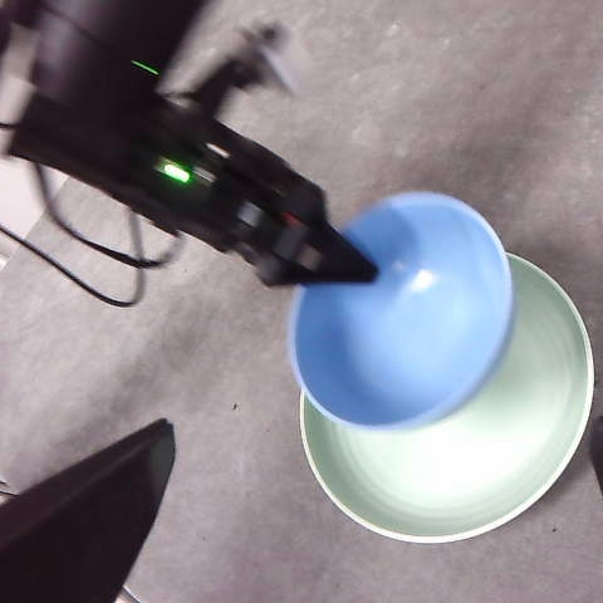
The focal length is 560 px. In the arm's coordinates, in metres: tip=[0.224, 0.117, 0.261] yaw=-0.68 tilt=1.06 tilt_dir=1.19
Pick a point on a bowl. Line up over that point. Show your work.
Bowl: at (403, 308)
Where the gripper would land: (595, 593)
Gap right in the image ≈ -0.071 m
Gap up in the image ≈ 0.156 m
Image right, in the arm's axes = (cos(yaw), sin(yaw)) = (cos(-0.68), sin(-0.68)) = (0.778, -0.629)
Image up, in the arm's axes = (-sin(yaw), cos(yaw)) = (0.629, 0.778)
Move = gap right × image right + gap up × image up = -0.071 × (0.778, -0.629) + 0.156 × (0.629, 0.778) = (0.043, 0.166) m
Target = tip + move = (0.224, 0.117) + (0.043, 0.166) = (0.267, 0.283) m
Distance to move = √(0.043² + 0.166²) = 0.171 m
Lined up before the move (within 0.02 m)? 0.171 ≥ 0.02, so no
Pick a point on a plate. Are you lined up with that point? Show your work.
Plate: at (472, 466)
Where the gripper would land: (595, 593)
Gap right in the image ≈ -0.057 m
Gap up in the image ≈ 0.072 m
Image right, in the arm's axes = (cos(yaw), sin(yaw)) = (cos(-0.68), sin(-0.68)) = (0.778, -0.629)
Image up, in the arm's axes = (-sin(yaw), cos(yaw)) = (0.629, 0.778)
Move = gap right × image right + gap up × image up = -0.057 × (0.778, -0.629) + 0.072 × (0.629, 0.778) = (0.001, 0.092) m
Target = tip + move = (0.224, 0.117) + (0.001, 0.092) = (0.225, 0.209) m
Distance to move = √(0.001² + 0.092²) = 0.092 m
Lined up (within 0.02 m)? 0.092 ≥ 0.02, so no
